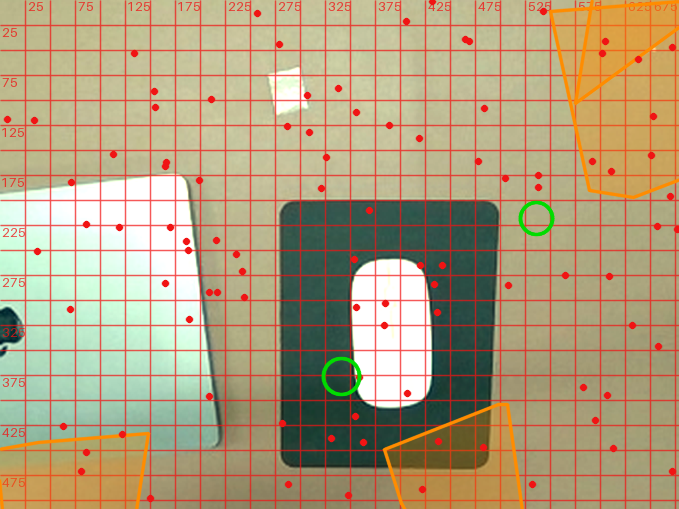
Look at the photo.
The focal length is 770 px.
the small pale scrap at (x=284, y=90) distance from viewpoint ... 0.580 meters
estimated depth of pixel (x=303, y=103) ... 0.581 meters
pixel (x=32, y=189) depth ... 0.577 meters
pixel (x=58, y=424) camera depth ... 0.578 meters
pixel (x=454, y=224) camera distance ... 0.589 meters
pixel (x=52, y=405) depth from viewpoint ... 0.576 meters
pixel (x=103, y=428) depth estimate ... 0.579 meters
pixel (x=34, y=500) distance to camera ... 0.589 meters
